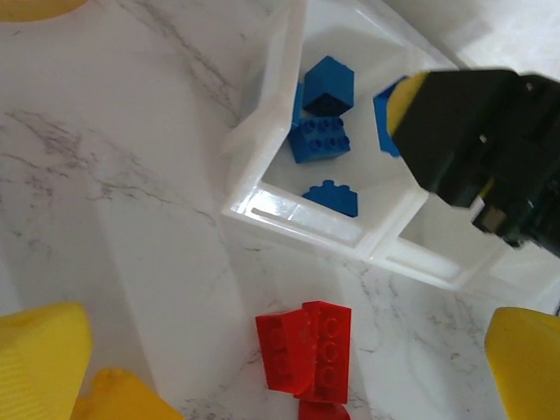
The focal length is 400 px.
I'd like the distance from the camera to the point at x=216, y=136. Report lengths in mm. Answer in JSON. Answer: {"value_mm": 287}
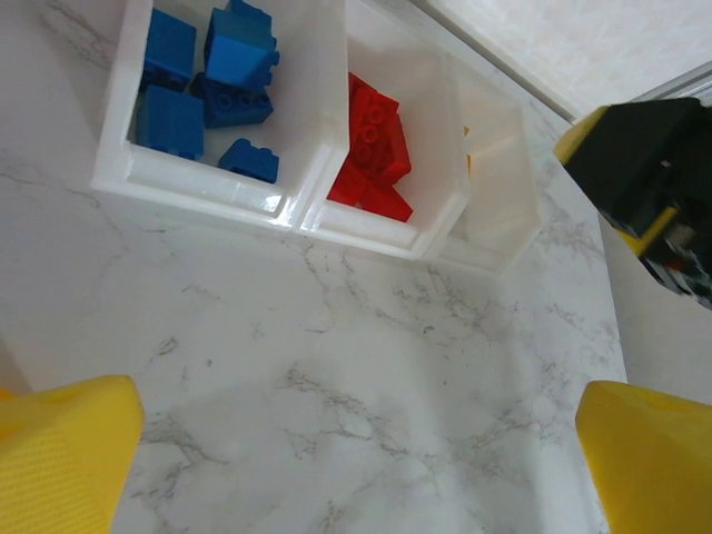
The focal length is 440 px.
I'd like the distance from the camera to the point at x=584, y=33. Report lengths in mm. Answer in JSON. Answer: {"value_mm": 597}
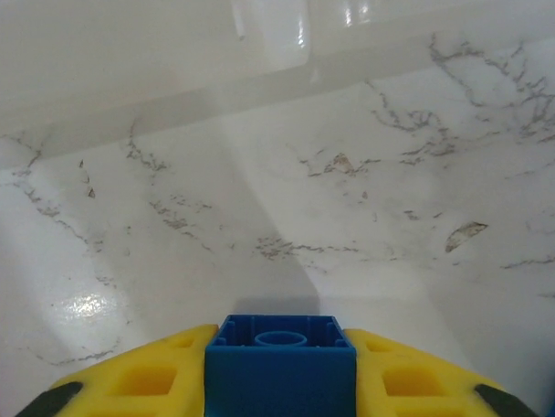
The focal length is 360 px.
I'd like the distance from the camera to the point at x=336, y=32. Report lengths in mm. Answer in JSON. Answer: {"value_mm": 115}
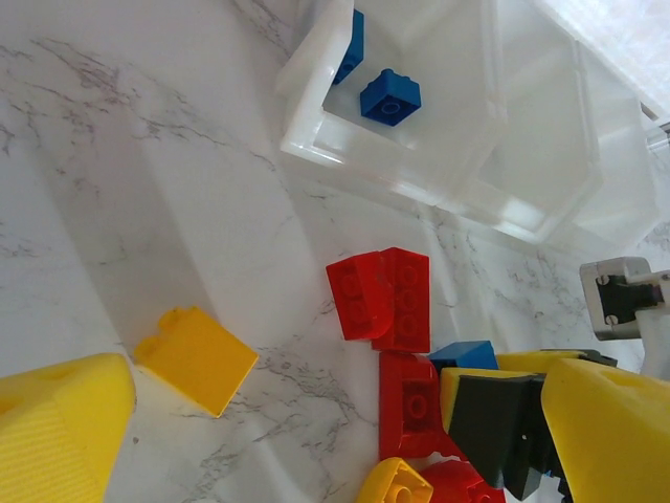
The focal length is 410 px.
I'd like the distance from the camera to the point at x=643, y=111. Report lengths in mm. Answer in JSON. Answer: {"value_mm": 685}
